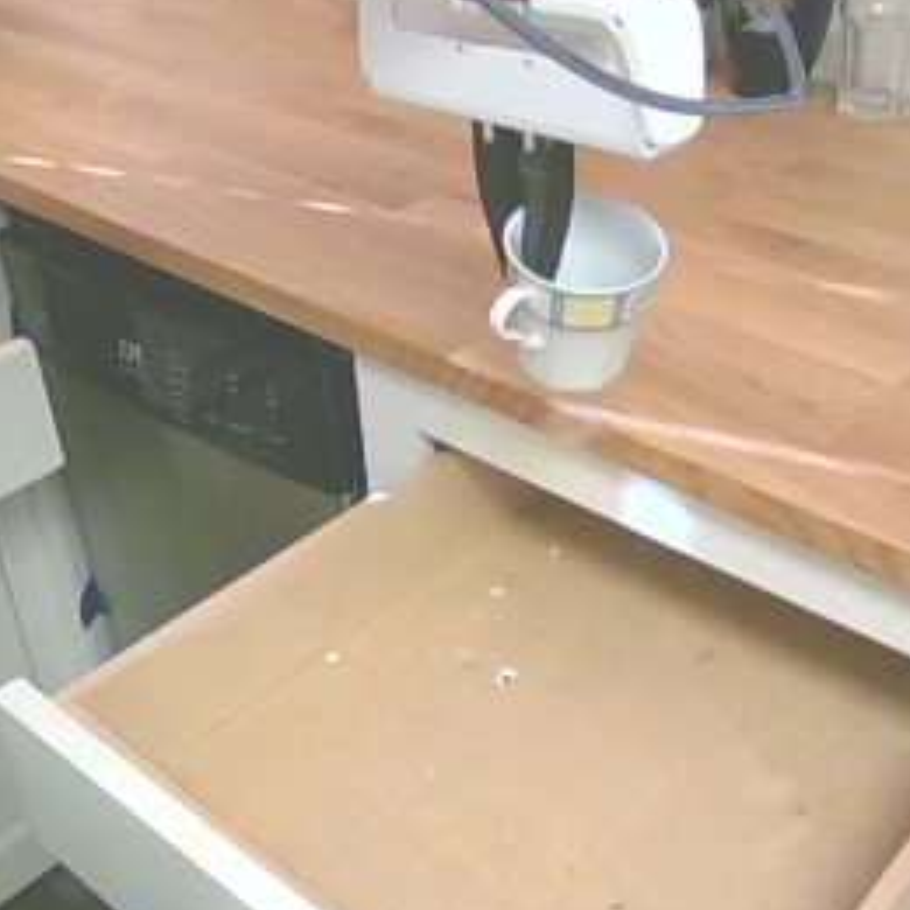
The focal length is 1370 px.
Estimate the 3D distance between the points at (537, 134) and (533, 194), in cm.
3.2
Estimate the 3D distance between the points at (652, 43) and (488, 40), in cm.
10.3
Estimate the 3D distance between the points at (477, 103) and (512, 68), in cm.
3.3
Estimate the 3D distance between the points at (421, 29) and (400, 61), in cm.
2.4
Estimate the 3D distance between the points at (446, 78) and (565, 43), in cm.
8.2
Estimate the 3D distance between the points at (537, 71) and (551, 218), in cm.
8.2
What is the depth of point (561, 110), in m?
0.643
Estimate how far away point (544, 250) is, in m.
0.707
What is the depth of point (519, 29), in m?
0.644
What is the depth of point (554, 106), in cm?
64.5
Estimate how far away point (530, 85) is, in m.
0.650
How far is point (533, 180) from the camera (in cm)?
68.5
